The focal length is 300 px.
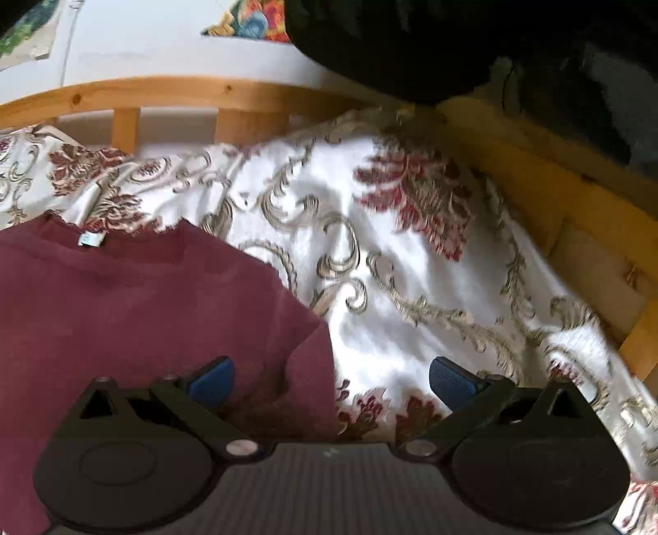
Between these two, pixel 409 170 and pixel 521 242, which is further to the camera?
pixel 409 170

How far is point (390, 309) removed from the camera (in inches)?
9.09

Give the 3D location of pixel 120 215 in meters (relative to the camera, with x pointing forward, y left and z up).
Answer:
(0.263, 0.229, 0.075)

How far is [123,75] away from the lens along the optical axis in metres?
0.362

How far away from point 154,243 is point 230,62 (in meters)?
0.407

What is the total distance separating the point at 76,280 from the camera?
19.5 centimetres

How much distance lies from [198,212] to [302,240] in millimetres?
116

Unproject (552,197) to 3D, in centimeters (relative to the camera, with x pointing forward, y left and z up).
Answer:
(28.2, -26.2, 10.4)

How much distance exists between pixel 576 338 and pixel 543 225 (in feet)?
0.609

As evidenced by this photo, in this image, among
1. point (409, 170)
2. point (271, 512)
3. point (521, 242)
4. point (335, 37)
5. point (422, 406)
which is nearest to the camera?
point (271, 512)

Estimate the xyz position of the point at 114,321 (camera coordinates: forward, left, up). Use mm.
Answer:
(185, 164, -27)

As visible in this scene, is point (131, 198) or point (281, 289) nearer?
point (281, 289)

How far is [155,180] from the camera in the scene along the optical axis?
0.353 m

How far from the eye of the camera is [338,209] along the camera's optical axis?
290 mm

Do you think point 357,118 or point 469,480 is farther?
point 357,118

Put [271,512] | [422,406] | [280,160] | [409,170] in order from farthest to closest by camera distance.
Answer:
[280,160], [409,170], [422,406], [271,512]

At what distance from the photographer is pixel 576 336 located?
0.175 meters

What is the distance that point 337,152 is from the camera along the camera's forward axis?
1.144 feet

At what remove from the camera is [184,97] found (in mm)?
383

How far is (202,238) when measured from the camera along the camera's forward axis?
0.250 m

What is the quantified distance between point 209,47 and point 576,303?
2.132 ft

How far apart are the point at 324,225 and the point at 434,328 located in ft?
0.454

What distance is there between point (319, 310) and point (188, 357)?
0.102m
